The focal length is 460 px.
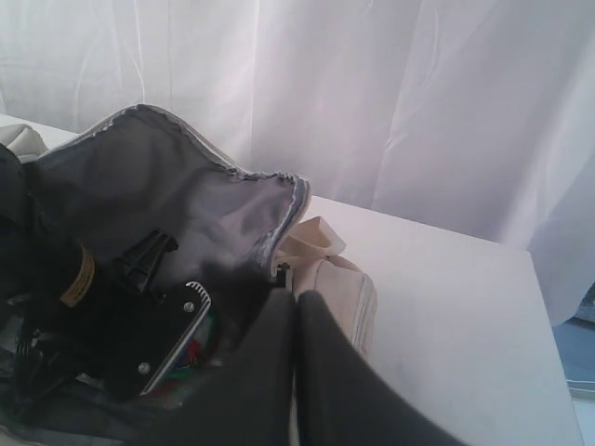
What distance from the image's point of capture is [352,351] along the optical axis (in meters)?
0.09

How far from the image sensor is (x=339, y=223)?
29.73 inches

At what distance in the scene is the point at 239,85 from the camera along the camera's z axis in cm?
79.5

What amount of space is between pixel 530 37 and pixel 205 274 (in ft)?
1.86

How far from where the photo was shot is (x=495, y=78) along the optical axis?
2.302ft

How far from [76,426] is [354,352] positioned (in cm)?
31.5

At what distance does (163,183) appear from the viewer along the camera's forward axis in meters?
0.54

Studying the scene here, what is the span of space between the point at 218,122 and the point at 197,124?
0.154ft

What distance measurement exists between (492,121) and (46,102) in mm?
865

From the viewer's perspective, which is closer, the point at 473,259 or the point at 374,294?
the point at 374,294

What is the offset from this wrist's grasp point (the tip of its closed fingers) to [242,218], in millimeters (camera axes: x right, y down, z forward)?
(-54, -16, 340)

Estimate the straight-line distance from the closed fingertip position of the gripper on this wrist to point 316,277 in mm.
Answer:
310

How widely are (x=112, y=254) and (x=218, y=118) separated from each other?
407 mm

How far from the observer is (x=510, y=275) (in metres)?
0.71

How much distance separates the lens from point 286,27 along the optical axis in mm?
722

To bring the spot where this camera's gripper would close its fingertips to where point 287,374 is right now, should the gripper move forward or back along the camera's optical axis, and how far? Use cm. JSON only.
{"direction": "back", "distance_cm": 3.7}

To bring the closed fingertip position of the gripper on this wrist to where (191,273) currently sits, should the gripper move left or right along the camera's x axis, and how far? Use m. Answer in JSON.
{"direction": "left", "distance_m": 0.103}

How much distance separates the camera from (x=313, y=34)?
717 mm

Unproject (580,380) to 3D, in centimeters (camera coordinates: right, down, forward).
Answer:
(69.0, 43.1, 112.2)

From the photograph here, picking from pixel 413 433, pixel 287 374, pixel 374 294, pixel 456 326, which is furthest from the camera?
pixel 456 326

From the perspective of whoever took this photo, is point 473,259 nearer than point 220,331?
No

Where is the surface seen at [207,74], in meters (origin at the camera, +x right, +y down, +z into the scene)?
(-0.156, -0.226, 0.810)

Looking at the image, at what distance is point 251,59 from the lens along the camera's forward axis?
76.6 centimetres

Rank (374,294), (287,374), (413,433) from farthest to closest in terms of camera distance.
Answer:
(374,294) > (287,374) > (413,433)

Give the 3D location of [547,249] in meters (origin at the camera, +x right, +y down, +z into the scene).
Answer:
(0.429, 0.079, 0.791)

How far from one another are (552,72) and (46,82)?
919 millimetres

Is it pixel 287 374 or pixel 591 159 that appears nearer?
pixel 287 374
